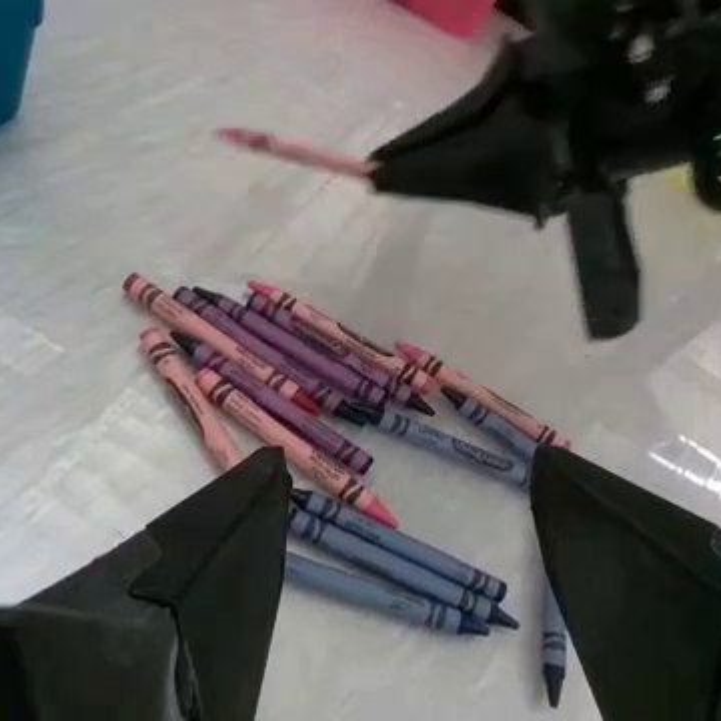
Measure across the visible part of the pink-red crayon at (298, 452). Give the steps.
Actual size ≈ 8.9 cm
Endpoints: (196, 374), (395, 526)
Size in the image = √((395 − 196)² + (526 − 374)²) = 250 px
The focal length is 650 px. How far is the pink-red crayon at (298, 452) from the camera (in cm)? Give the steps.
Distance = focal length × actual size / size in the image = 650 × 8.9 / 250 = 23.1 cm
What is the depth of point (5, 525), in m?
0.188
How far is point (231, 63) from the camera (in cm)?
38.9
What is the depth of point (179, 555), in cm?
6.9
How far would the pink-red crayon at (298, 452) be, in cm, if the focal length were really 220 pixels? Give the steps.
Distance = focal length × actual size / size in the image = 220 × 8.9 / 250 = 7.8 cm
